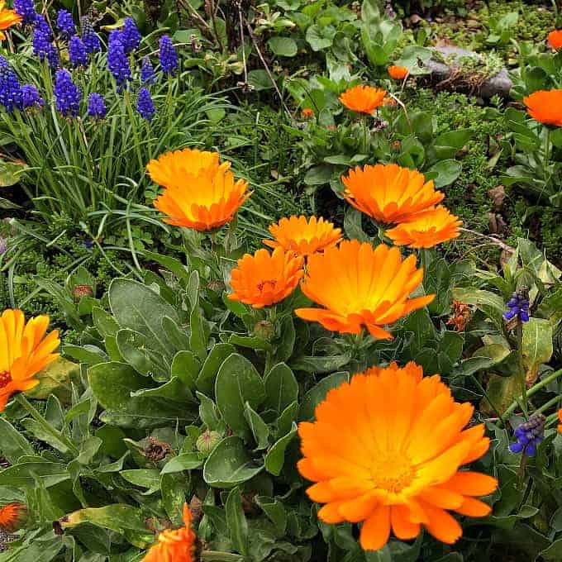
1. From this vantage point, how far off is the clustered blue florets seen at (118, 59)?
624 mm
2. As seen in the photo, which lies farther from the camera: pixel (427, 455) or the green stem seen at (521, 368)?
The green stem seen at (521, 368)
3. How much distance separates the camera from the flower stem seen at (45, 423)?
431 mm
